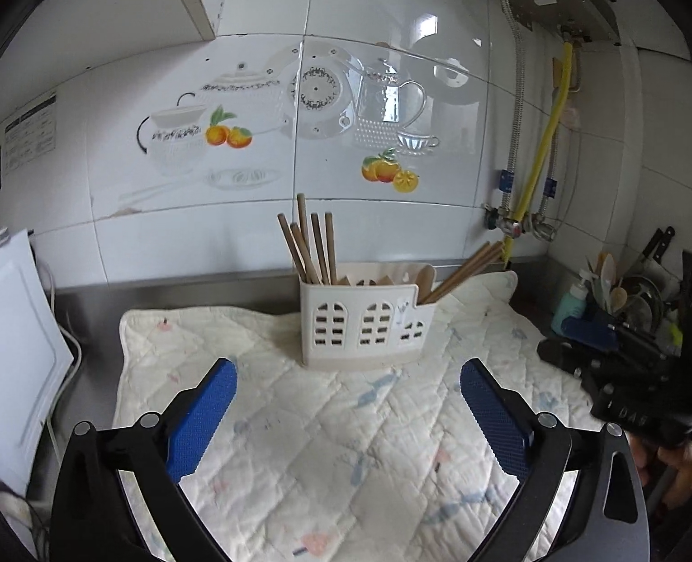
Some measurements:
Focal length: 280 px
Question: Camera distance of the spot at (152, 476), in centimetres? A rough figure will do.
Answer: 4 cm.

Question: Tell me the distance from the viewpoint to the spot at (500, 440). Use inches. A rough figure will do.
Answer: 3 in.

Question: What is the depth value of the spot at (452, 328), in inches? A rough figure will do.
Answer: 20 in.

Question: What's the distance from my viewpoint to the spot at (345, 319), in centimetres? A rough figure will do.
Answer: 36 cm.

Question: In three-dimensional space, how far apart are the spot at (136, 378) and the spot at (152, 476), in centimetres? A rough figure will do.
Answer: 40 cm.

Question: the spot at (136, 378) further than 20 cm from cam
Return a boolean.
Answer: True

